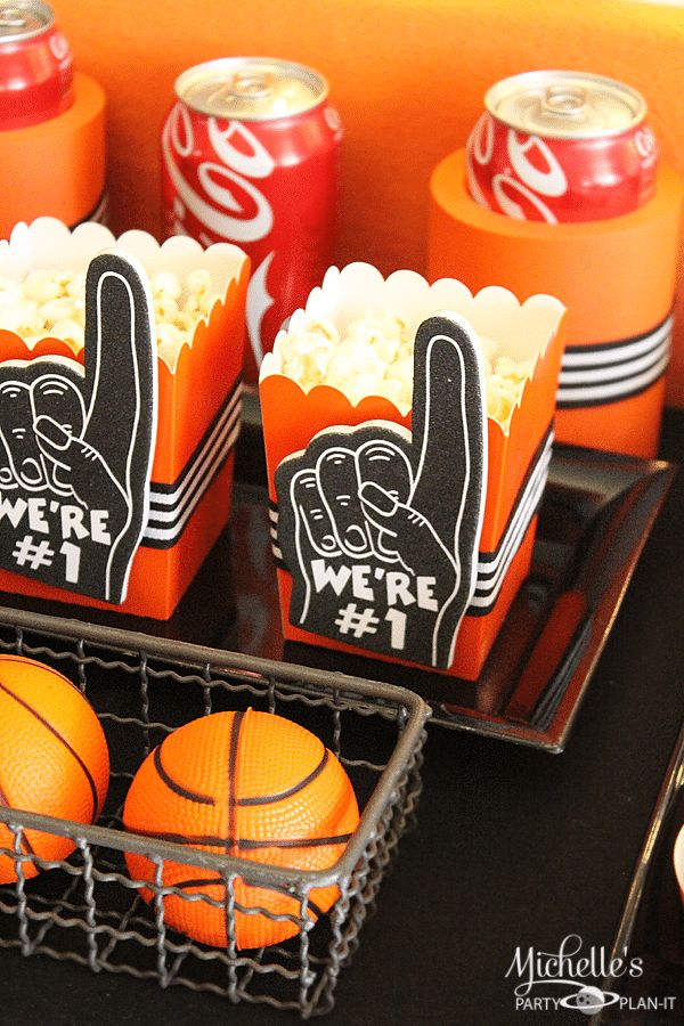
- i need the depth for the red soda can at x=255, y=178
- 74.7 cm
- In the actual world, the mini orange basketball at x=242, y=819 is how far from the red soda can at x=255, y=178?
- 29.0 cm
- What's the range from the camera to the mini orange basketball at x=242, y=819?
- 54.1 cm
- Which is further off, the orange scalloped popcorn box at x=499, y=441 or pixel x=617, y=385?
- Pixel x=617, y=385
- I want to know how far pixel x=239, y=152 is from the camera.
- 74.2 cm
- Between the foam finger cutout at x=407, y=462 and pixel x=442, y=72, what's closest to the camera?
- The foam finger cutout at x=407, y=462
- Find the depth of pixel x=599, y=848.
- 60.5 cm
